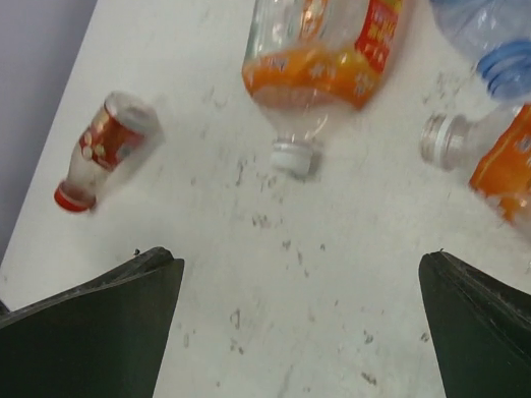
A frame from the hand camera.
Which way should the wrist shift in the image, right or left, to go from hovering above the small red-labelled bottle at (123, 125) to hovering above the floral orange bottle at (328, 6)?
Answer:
right
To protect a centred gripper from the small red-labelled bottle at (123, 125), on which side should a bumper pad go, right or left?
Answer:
left
